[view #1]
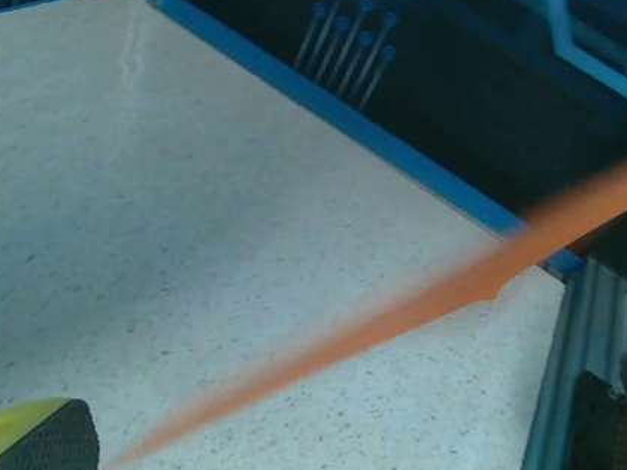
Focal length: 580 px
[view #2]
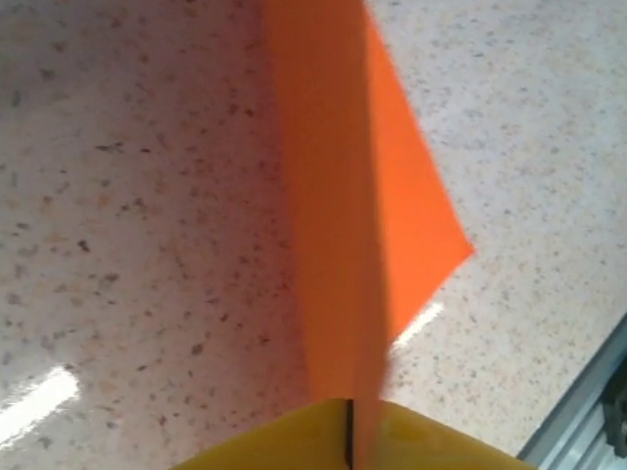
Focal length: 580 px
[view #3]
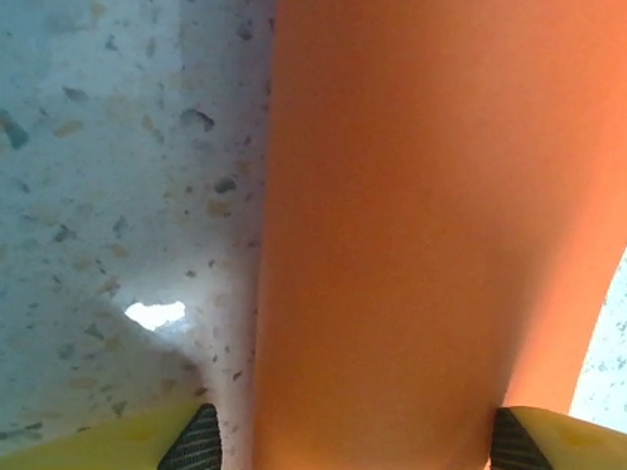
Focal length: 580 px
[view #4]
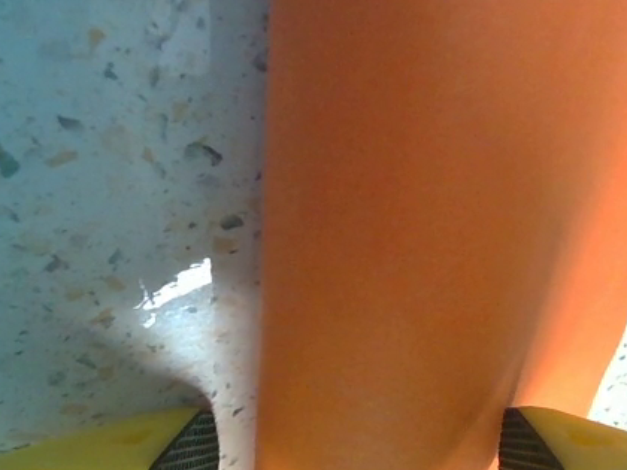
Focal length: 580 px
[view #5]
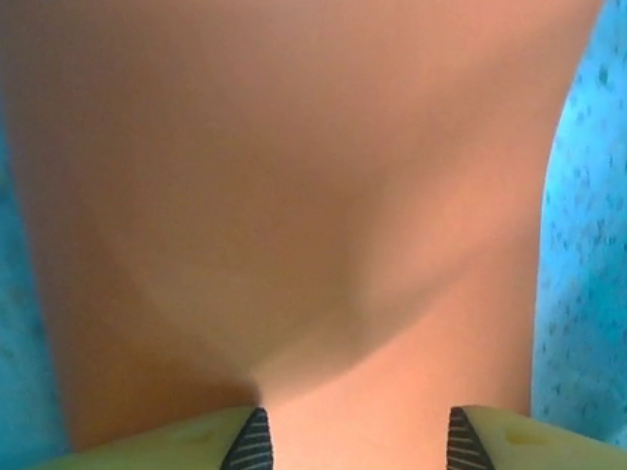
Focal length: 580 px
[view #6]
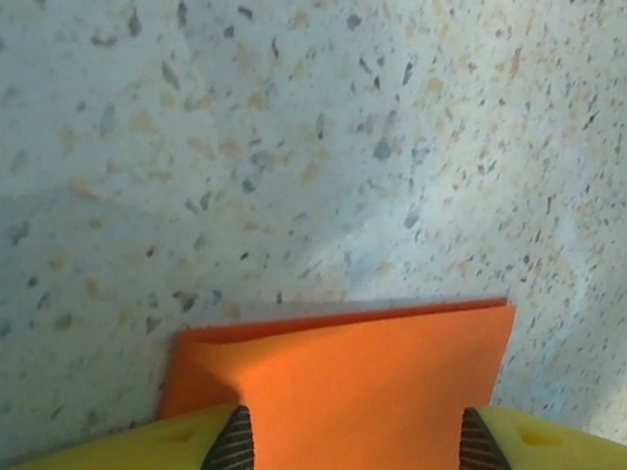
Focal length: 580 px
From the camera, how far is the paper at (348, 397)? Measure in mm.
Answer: I'd estimate 114 millimetres.
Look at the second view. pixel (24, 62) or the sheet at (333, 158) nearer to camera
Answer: That's pixel (24, 62).
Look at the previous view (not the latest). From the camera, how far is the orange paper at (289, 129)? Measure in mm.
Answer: The orange paper at (289, 129) sits about 79 millimetres away.
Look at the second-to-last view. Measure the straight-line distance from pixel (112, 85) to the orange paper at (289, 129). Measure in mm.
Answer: Around 23 millimetres, point to point.
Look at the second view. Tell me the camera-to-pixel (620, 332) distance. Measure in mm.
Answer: It's about 383 millimetres away.
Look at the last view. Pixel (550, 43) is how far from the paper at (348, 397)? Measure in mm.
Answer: It comes to 92 millimetres.
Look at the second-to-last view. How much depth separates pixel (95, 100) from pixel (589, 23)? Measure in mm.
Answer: It's 42 millimetres farther away.
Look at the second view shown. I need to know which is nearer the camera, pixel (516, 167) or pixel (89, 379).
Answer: Pixel (89, 379).
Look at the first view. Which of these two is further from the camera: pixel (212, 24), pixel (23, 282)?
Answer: I think pixel (212, 24).
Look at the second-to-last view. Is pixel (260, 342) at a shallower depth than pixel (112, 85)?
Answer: no
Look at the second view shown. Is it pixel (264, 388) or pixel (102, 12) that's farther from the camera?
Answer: Pixel (264, 388) is farther.
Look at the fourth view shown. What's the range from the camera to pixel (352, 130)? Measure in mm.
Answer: 72 millimetres.
